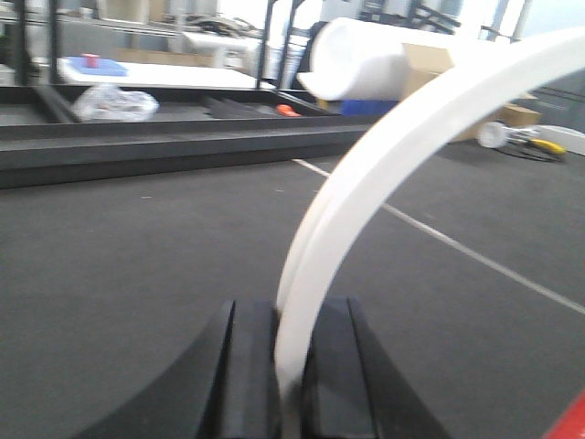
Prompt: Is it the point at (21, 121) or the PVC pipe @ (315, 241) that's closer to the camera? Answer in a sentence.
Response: Between the point at (21, 121) and the PVC pipe @ (315, 241), the one more in the foreground is the PVC pipe @ (315, 241).

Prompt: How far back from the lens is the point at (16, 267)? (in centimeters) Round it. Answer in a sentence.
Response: The camera sees the point at (16, 267) at a depth of 66 cm.

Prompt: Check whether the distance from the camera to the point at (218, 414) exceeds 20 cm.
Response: no

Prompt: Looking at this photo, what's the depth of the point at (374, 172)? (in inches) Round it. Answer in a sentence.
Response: The point at (374, 172) has a depth from the camera of 4 in.

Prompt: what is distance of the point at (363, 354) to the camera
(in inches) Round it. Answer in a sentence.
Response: The point at (363, 354) lies at roughly 4 in from the camera.

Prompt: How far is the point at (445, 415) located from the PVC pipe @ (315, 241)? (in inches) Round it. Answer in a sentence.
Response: The direct distance between the point at (445, 415) and the PVC pipe @ (315, 241) works out to 21 in.

